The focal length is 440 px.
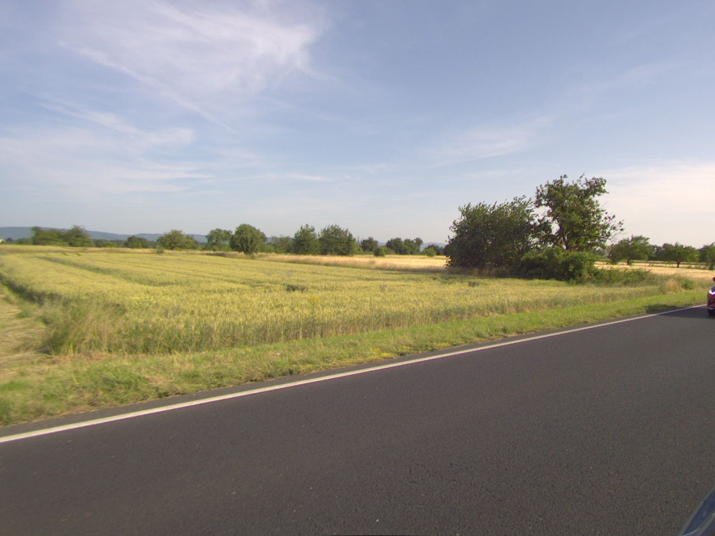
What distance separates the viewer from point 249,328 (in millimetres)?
10121

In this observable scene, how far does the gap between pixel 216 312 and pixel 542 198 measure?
36.2 metres

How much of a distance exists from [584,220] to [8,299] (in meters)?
34.5

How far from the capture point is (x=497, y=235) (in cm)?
4150

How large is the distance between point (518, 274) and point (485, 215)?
9.02 m

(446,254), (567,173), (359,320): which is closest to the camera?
(359,320)

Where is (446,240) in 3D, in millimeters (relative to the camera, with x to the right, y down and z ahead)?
(9878, -2979, 48666)

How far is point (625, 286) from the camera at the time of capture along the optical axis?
2638cm

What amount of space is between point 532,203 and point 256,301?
35413mm

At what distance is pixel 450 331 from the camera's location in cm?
910

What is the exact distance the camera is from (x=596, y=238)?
33916 mm

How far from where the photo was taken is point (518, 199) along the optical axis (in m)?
43.0

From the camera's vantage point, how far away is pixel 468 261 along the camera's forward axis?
148ft

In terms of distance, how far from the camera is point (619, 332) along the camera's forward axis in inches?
374

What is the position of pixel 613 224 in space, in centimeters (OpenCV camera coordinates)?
(1977, -320, 3337)

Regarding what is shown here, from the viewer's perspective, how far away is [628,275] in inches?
1245

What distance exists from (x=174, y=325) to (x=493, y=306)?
1084cm

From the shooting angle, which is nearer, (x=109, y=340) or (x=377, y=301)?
(x=109, y=340)

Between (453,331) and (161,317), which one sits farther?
(161,317)

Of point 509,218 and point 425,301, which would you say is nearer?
point 425,301

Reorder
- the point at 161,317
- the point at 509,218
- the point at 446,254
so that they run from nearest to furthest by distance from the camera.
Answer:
the point at 161,317 → the point at 509,218 → the point at 446,254

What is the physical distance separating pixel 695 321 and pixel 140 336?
13506 mm

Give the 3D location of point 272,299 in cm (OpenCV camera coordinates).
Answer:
(-276, 97, 1461)
